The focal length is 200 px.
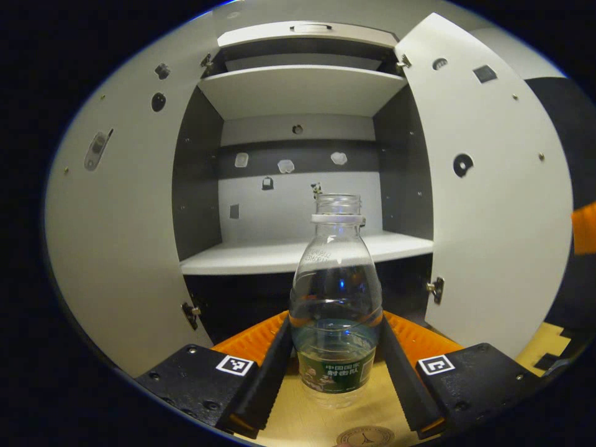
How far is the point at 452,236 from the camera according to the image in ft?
0.789

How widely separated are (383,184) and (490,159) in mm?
383

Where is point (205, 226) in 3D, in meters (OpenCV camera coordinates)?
(-0.230, 0.007, 0.455)

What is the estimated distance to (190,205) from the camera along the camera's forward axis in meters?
0.381

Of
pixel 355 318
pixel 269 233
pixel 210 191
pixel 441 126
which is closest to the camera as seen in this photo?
pixel 355 318

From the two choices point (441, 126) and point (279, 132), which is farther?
point (279, 132)

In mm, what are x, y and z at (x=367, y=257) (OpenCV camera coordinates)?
(40, 23, 108)

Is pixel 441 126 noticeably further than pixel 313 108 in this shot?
No

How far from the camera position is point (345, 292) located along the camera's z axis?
98 mm

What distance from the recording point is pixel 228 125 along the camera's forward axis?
1.757ft

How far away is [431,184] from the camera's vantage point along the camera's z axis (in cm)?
28.8

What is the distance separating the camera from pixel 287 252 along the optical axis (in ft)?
1.207

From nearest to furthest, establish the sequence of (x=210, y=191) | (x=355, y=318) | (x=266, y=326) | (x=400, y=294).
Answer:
(x=355, y=318), (x=266, y=326), (x=400, y=294), (x=210, y=191)

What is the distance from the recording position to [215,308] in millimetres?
393

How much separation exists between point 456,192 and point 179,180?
482mm

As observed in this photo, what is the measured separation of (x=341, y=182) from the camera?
0.557 metres

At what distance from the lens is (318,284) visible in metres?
0.103

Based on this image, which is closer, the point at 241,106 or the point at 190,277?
the point at 190,277

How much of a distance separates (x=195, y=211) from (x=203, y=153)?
0.167m

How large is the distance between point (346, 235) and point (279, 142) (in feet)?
1.716

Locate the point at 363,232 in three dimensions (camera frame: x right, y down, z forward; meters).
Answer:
(0.187, 0.029, 0.544)

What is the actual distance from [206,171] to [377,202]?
497 millimetres

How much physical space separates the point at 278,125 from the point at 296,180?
0.216 m
